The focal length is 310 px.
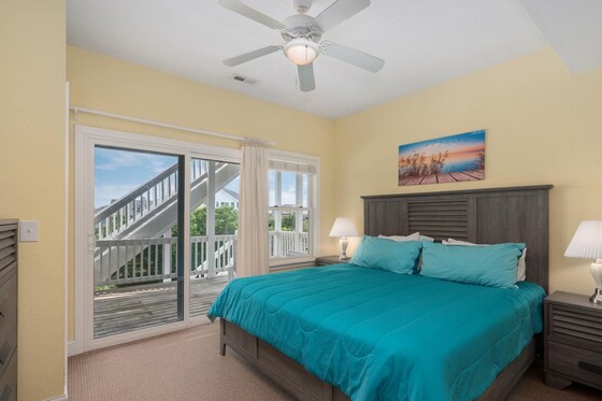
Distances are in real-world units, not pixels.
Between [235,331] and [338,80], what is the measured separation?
2.82m

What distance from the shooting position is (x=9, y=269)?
5.33 ft

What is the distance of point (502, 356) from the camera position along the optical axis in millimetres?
1738

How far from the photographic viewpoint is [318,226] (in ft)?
15.5

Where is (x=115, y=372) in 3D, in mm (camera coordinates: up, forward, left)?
(-1414, 2522, 1515)

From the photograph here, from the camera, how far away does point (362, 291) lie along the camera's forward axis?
229 cm

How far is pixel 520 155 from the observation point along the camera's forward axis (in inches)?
115

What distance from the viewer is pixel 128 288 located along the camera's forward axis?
12.9ft

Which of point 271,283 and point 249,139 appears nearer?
point 271,283

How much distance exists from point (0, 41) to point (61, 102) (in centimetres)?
39

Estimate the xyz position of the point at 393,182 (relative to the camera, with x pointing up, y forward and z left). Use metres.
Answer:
(0.24, 4.02, -1.23)

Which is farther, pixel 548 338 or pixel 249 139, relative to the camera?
pixel 249 139

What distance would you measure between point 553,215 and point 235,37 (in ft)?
10.6

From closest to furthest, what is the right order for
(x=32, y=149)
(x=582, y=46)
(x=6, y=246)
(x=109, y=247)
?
1. (x=6, y=246)
2. (x=32, y=149)
3. (x=582, y=46)
4. (x=109, y=247)

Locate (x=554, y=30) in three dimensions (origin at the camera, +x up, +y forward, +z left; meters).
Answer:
(1.16, 2.07, -1.73)

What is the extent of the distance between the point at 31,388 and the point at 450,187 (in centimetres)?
389

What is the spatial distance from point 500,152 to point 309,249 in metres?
2.82

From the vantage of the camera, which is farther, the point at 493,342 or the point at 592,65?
the point at 592,65

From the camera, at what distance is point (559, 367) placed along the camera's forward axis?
2132 mm

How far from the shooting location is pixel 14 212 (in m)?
1.84

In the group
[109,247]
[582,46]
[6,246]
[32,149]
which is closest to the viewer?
[6,246]

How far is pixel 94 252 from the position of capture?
297 cm

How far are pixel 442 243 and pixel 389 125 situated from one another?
1820 millimetres
